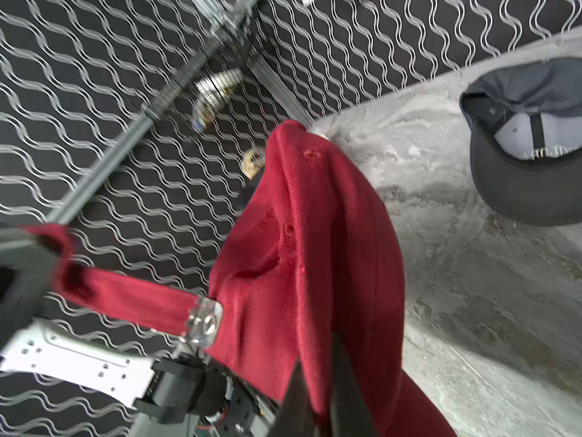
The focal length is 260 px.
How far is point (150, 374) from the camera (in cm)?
40.5
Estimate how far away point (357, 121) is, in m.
0.755
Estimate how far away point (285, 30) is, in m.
0.745
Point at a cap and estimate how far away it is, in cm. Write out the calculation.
Position in the image: (555, 114)
Edges: (548, 60), (575, 222)
Apparent size = √((575 - 548)² + (222 - 60)²) = 164 px
Real size ≈ 22.7 cm
Distance = focal length · real size / apparent size = 260 · 22.7 / 164 = 36.0 cm
